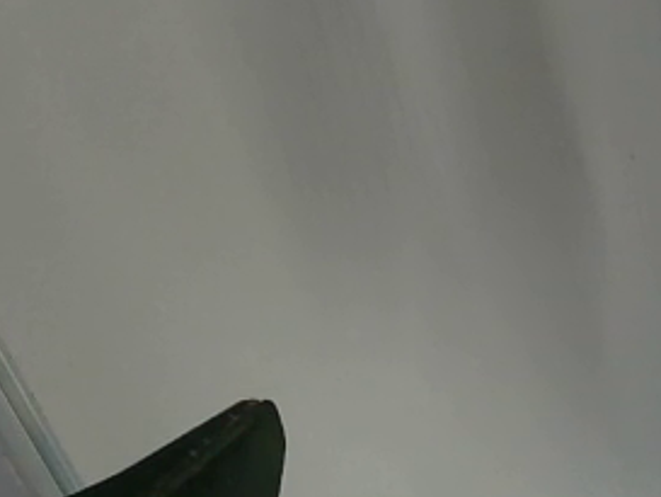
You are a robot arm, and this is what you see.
Query: In terms of depth, which comes first from the camera: the spot at (102, 248) or the spot at (364, 66)?
Result: The spot at (364, 66).
Query: Is the camera more than 0.09 m away from the spot at (320, 35)?
Result: Yes.
Query: What's the distance from my viewpoint to the spot at (76, 37)?
Result: Roughly 0.229 m.
Query: Need depth of the spot at (306, 381) from the camera.
Result: Roughly 0.249 m.
